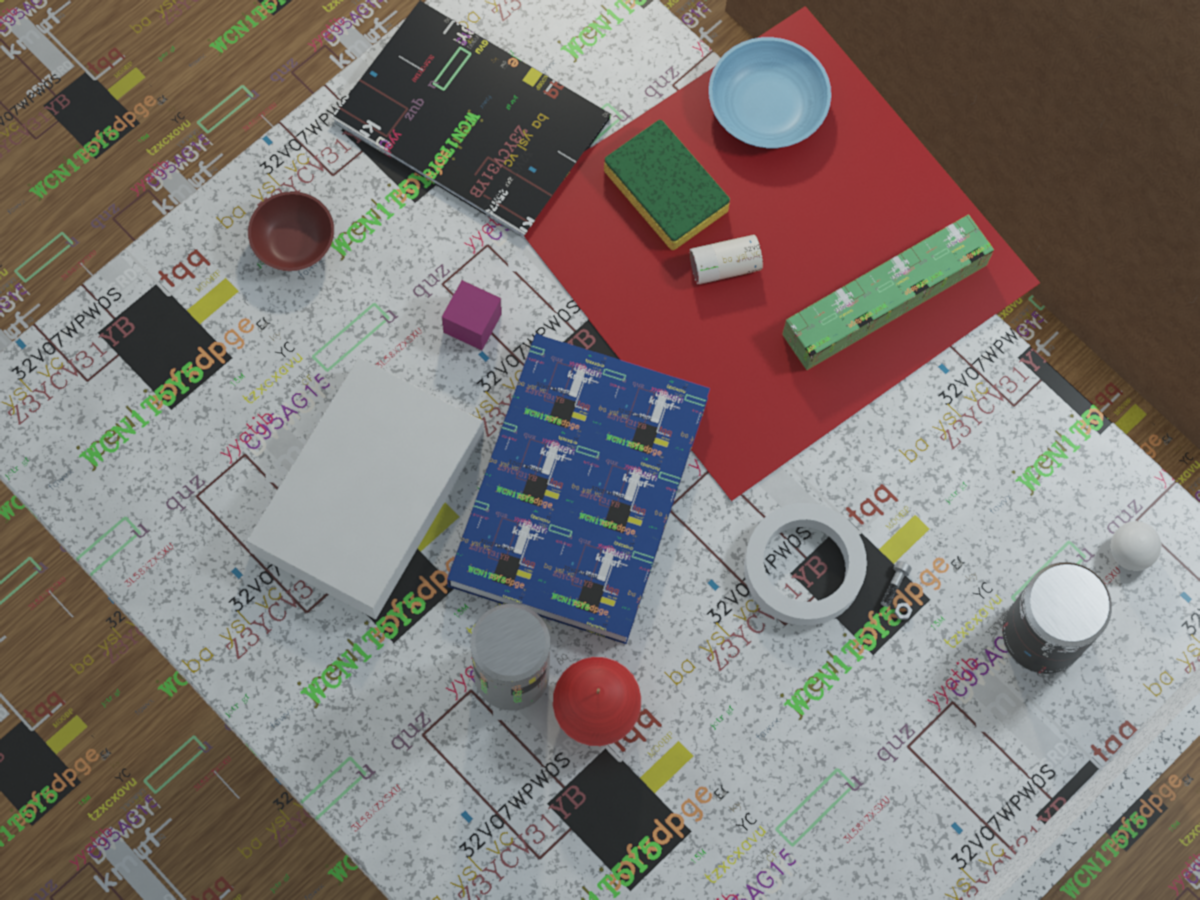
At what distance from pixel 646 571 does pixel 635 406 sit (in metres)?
0.154

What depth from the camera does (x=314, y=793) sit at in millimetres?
2016

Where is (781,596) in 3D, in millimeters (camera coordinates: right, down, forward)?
(159, 128, 2057)

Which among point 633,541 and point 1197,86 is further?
point 1197,86

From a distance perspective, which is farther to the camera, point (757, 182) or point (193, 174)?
point (193, 174)

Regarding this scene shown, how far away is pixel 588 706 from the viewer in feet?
6.484

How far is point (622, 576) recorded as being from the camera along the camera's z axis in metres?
2.054

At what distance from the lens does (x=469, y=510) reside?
2100 millimetres

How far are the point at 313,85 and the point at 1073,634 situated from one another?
53.90 inches

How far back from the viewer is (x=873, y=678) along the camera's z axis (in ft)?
6.761

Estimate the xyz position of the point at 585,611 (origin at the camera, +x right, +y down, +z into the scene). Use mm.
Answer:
(-13, 141, 2044)

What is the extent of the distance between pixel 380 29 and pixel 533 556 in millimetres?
1116

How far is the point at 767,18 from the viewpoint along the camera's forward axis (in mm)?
2897

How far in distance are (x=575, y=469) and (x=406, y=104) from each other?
40.0cm

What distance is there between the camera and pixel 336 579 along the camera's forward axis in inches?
80.24

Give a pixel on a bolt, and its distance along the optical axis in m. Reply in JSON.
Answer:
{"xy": [896, 581], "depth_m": 2.077}

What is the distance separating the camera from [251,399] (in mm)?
2127

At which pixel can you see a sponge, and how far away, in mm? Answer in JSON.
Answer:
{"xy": [666, 184], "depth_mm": 2175}

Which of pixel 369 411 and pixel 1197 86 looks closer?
pixel 369 411
